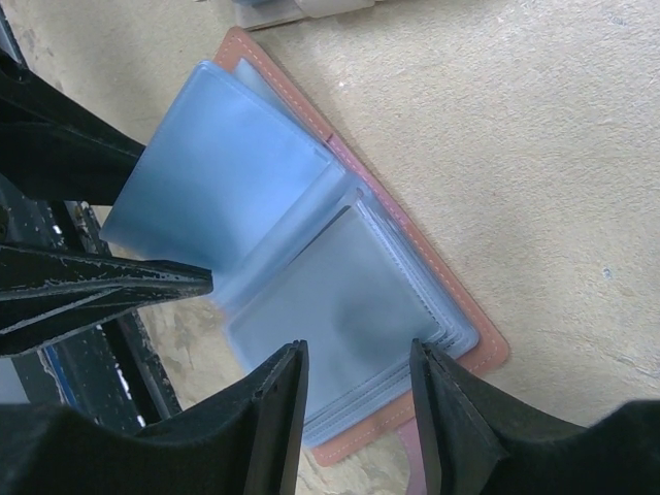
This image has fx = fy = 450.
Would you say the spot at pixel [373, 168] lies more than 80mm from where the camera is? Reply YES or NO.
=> YES
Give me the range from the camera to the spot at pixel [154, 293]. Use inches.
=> 7in
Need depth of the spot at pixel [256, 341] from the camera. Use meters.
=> 0.19m
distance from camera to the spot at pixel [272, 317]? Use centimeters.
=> 18cm
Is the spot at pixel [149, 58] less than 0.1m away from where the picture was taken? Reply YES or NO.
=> NO
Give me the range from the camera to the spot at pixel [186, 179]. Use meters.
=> 0.17m
